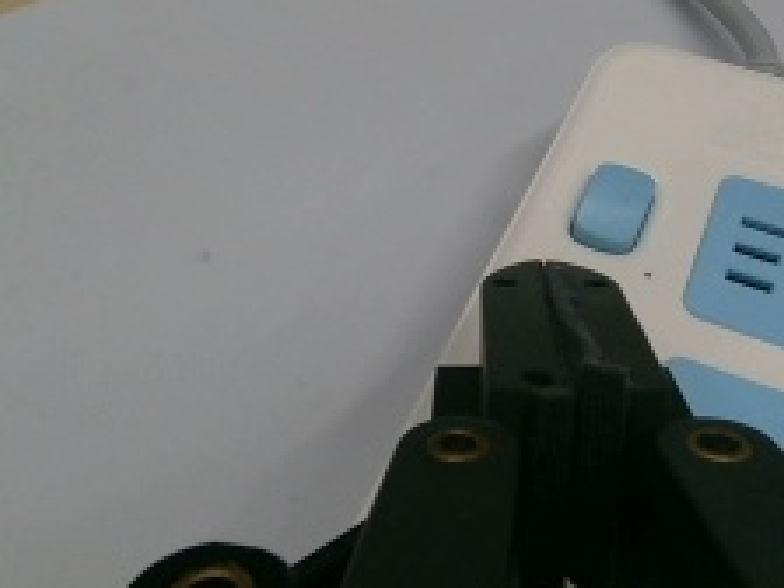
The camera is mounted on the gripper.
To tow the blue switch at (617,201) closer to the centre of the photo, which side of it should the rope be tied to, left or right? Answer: left
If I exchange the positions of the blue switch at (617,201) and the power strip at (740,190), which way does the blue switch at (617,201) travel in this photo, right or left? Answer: right
